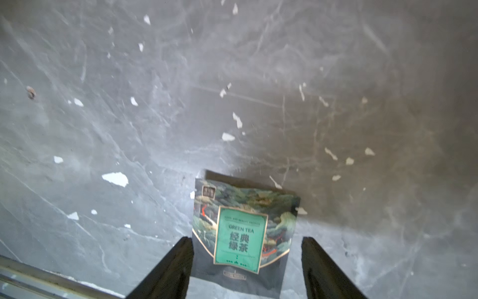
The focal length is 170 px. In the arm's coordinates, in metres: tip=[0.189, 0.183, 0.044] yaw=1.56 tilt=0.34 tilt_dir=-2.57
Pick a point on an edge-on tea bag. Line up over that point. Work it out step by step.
Edge-on tea bag: at (243, 219)
Where the gripper would land: (253, 214)
Error right in the picture: about -0.008 m
Error up in the picture: about -0.004 m
Picture right, in the arm's axes = (cos(yaw), sin(yaw)) = (cos(1.56), sin(1.56)) = (0.011, 1.000)
Picture up, in the arm's axes = (-sin(yaw), cos(yaw)) = (-1.000, 0.011)
Move = error right * picture right + error up * picture up = -0.008 * (0.011, 1.000) + (-0.004) * (-1.000, 0.011) = (0.004, -0.008) m
Goal = tip + move = (0.189, 0.183) + (0.004, -0.008) = (0.193, 0.175) m
Length of the move = sqrt(0.004^2 + (-0.008)^2) = 0.009 m
Already lined up (within 0.02 m)? 0.009 < 0.02, so yes
